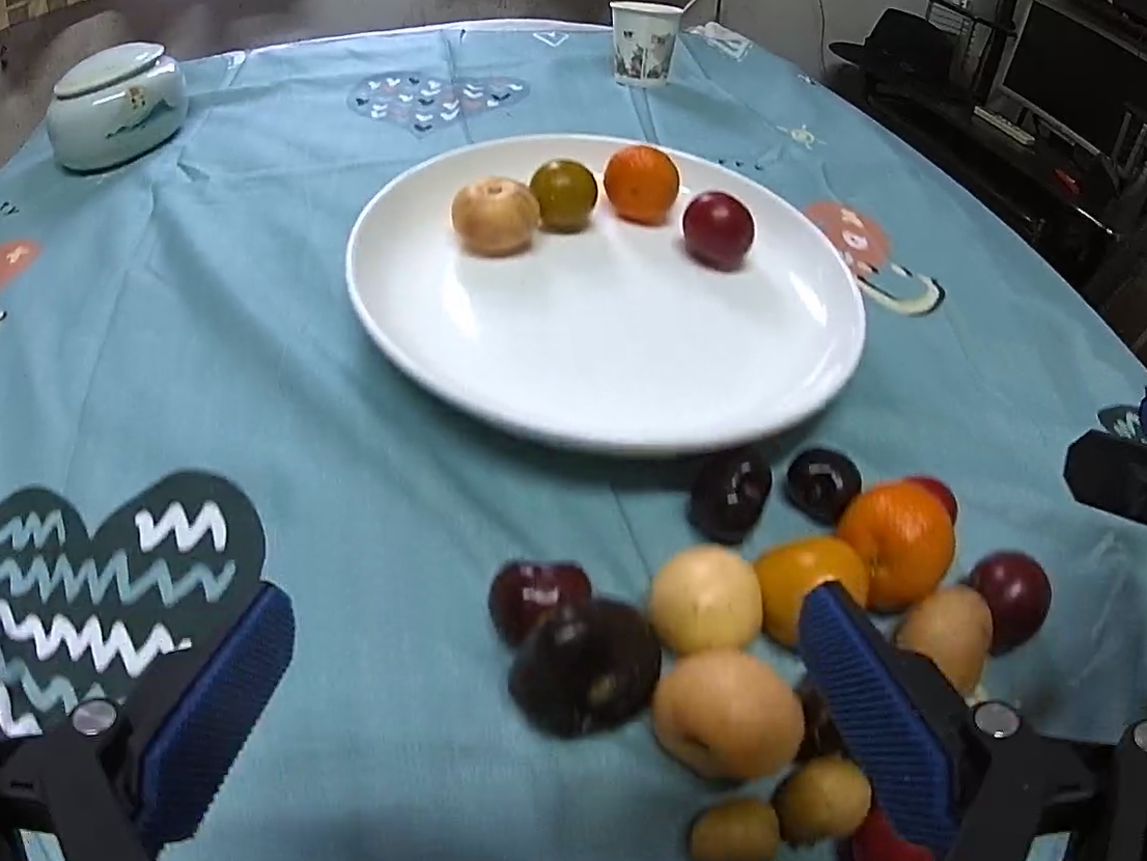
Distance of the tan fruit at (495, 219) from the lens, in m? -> 0.312 m
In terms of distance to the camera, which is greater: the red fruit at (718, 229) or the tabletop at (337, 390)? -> the red fruit
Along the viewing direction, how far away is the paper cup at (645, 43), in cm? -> 53.5 cm
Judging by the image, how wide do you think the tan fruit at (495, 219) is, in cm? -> 4.7 cm
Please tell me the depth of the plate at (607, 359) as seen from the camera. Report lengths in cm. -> 28.4 cm
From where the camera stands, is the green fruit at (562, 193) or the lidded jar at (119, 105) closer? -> the green fruit
